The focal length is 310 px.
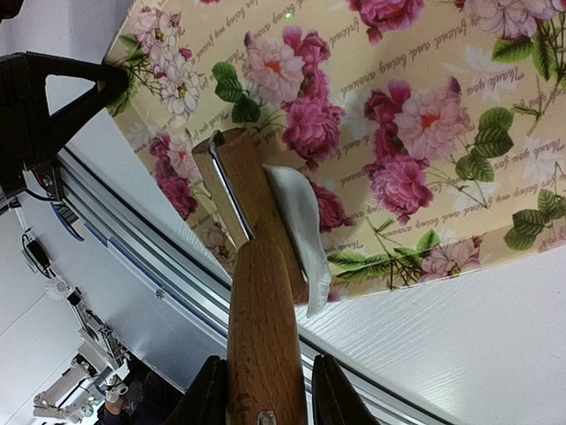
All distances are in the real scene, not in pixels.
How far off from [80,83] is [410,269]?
26.7 centimetres

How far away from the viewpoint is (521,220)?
10.5cm

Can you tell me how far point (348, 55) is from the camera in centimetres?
10.5

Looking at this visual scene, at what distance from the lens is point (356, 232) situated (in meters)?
0.153

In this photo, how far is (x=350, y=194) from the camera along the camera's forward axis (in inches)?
5.59

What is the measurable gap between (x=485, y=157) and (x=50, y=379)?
6.669 feet

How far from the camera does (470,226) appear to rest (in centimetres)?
12.0

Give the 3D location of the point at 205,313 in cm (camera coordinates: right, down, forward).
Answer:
(-7.1, 10.0, 28.7)

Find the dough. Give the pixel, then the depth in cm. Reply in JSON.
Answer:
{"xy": [302, 221], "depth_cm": 14.6}

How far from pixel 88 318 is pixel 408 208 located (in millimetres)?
861

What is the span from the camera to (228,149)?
0.409 feet

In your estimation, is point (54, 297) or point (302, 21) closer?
point (302, 21)

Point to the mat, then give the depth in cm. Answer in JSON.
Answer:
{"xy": [424, 53], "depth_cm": 9.2}

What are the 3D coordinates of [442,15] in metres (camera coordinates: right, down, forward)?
(0.058, -0.069, 0.080)

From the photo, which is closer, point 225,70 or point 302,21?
point 302,21

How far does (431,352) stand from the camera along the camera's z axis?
0.616ft

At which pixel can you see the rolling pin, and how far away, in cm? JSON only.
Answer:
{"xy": [260, 310], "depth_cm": 9.2}

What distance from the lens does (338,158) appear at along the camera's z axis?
13.4 cm

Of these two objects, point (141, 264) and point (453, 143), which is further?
point (141, 264)

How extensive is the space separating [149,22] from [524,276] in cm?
24.3
